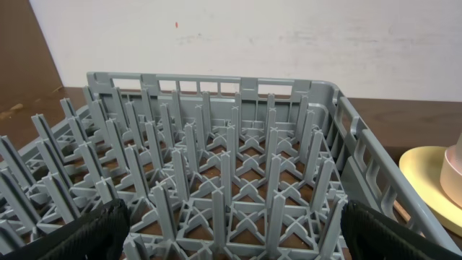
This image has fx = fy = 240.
I'm aiming for the yellow plate at (421, 161): left or right from here?
Answer: right
What is the remaining forward travel for the fingers to reach the yellow plate at (421, 161) in inches?
Answer: 9 in
